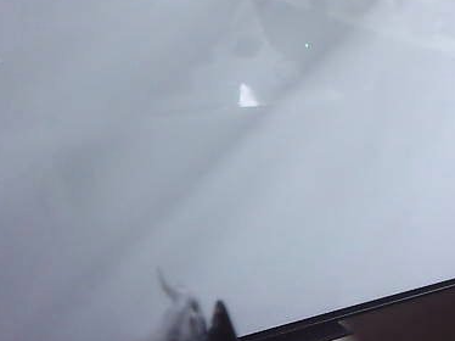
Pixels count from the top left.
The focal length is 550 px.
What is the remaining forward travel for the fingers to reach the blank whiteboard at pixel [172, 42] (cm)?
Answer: 37.9
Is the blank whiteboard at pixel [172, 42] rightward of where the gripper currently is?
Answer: nope
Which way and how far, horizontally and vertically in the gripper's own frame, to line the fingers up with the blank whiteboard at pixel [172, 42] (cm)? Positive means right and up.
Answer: (-6.9, -10.8)
